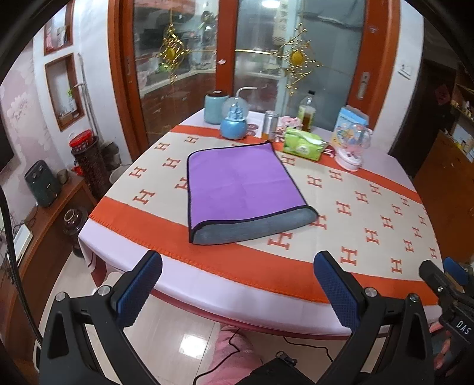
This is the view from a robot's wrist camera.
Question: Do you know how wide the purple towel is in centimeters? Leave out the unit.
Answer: 29

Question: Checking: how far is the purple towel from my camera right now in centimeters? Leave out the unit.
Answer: 45

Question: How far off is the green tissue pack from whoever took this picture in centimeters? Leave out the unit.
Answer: 56

